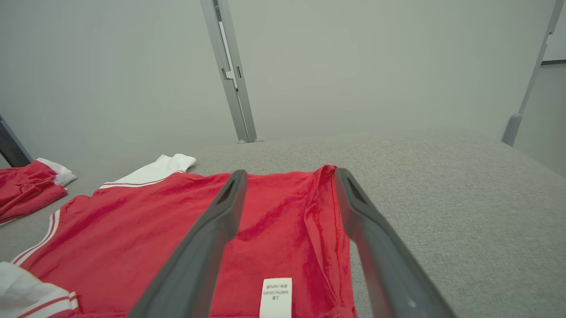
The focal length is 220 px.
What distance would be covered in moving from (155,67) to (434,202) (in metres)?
0.852

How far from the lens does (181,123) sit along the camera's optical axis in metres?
0.821

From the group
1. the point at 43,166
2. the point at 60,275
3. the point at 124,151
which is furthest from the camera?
the point at 124,151

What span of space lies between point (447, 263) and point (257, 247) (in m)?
0.183

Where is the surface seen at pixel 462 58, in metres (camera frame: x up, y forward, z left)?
(0.310, 0.665, -0.561)

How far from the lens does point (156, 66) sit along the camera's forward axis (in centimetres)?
72.8

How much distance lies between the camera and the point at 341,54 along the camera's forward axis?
2.227 ft

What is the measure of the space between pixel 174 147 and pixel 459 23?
3.431ft

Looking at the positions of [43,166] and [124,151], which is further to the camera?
[124,151]

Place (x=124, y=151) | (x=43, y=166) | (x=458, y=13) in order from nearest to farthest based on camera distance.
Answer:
(x=43, y=166)
(x=458, y=13)
(x=124, y=151)

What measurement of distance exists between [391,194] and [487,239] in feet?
0.330

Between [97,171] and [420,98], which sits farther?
[420,98]

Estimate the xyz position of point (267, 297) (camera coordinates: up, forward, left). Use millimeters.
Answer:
(-118, 182, 13)

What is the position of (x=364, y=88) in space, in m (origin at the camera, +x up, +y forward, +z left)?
(0.229, 0.724, -0.270)

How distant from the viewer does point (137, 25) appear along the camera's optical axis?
0.670m

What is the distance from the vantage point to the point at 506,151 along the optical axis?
13.35 inches

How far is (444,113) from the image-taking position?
74.9 centimetres

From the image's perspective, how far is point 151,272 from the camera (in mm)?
229

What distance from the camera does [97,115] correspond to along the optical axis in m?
0.817

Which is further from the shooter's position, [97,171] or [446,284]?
[97,171]

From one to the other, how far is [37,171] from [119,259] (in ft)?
1.253

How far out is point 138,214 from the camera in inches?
11.88

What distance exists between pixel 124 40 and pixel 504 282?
1.000 meters
